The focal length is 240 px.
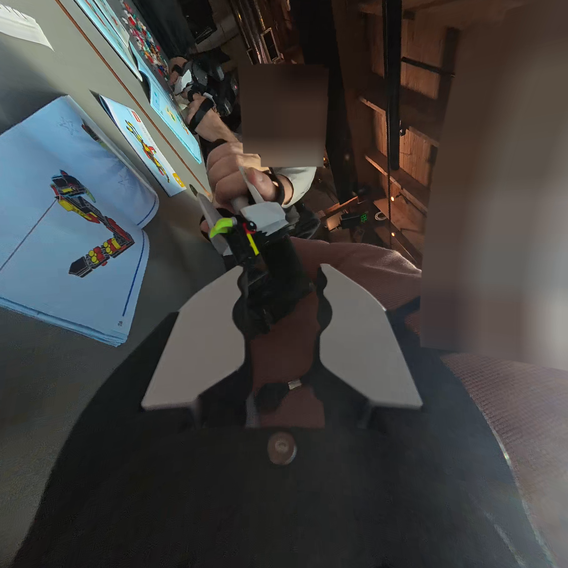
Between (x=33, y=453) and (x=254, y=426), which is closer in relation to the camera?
(x=33, y=453)

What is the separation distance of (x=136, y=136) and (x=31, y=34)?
0.140 metres

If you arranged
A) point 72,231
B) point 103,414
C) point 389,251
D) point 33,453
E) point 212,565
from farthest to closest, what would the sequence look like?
point 389,251, point 72,231, point 33,453, point 103,414, point 212,565

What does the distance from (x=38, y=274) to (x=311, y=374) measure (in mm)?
264

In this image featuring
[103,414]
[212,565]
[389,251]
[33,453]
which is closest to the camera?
[212,565]

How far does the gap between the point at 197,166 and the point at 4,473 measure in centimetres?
65.6

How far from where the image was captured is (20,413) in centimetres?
10.2

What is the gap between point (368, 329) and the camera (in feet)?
0.275

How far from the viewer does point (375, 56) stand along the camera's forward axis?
4050mm

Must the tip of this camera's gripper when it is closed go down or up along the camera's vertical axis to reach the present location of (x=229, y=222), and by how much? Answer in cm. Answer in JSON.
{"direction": "up", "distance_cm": 3.3}

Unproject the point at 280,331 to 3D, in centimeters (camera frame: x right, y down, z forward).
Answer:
(-0.5, 7.1, 35.4)

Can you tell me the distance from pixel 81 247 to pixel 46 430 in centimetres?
10.6

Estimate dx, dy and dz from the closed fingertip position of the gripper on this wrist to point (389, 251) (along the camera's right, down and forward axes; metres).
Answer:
(0.195, -0.050, 0.295)

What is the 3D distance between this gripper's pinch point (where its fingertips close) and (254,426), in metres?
0.214

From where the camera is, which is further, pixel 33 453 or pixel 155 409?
pixel 33 453

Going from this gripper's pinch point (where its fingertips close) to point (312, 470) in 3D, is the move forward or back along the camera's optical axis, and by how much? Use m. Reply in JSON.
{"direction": "back", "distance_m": 0.097}

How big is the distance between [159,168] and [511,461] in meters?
0.543

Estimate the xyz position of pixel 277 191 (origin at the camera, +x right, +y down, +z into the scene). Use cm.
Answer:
(-0.6, -9.0, 23.3)

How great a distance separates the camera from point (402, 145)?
15.124 ft

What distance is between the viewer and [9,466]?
0.092 m

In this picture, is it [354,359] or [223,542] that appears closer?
[223,542]

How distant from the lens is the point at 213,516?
4.1 centimetres

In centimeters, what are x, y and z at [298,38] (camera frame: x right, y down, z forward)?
(23.6, -396.3, 384.4)

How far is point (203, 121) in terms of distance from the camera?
77.4 cm

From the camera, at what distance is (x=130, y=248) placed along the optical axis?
19.5 cm

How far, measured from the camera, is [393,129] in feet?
12.686

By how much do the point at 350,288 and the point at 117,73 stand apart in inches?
22.02
